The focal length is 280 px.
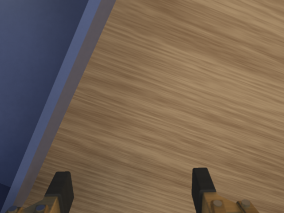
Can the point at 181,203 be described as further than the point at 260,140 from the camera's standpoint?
Yes

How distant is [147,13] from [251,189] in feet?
0.677

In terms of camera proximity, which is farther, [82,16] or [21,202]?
[21,202]

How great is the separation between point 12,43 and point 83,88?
0.071 meters

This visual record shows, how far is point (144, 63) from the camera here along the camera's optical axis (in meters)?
0.244

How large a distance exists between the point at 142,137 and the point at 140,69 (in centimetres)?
6.8

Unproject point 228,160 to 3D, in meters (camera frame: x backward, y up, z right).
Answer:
(-0.277, -0.054, 0.087)

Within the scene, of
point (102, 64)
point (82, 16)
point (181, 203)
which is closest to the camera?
point (82, 16)

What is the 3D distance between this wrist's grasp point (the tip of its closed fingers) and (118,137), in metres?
0.087

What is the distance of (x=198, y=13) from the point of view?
22.9 cm

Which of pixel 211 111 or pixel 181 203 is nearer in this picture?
pixel 211 111

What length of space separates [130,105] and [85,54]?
0.248ft

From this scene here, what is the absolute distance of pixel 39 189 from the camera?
0.292 metres

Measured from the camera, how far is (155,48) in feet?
0.784

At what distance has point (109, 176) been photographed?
0.936 ft

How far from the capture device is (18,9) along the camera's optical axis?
226 mm

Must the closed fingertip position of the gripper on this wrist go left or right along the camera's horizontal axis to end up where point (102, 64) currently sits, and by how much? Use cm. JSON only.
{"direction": "left", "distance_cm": 2.8}

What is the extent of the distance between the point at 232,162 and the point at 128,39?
0.519 feet

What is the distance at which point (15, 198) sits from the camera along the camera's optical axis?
20.0cm

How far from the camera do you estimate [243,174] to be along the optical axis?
11.13 inches

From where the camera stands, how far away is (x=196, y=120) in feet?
0.860

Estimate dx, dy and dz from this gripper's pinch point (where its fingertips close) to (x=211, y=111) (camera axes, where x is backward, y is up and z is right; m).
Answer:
(-0.072, 0.047, 0.071)

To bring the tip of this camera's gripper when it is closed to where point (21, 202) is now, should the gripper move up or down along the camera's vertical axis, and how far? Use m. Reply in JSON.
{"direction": "down", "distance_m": 0.034}

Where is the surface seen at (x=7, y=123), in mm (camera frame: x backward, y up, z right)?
(-262, -17, -127)

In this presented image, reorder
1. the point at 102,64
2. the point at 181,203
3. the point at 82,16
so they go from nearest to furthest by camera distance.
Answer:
the point at 82,16
the point at 102,64
the point at 181,203

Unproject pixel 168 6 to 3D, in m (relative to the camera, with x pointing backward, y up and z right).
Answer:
(-0.227, 0.082, 0.021)

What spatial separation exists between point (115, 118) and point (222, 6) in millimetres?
135
